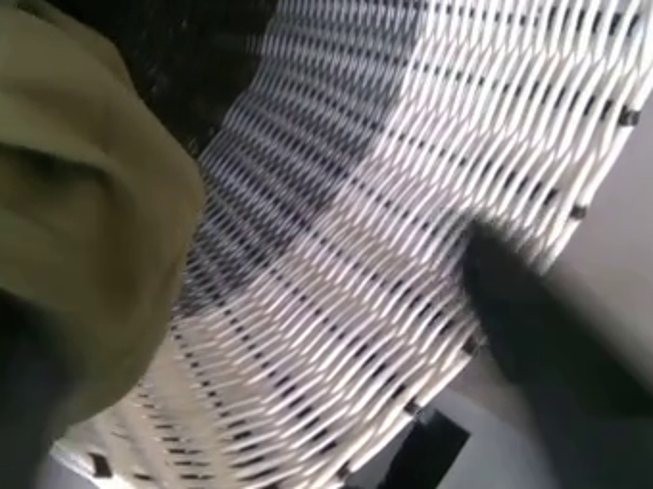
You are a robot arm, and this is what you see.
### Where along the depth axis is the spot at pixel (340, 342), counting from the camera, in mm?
335

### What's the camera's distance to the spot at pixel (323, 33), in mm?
428

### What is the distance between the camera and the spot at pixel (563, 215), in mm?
299

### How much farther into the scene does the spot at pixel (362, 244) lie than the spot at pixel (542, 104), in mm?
50

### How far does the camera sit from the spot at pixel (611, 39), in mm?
290

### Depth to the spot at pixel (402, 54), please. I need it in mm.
381

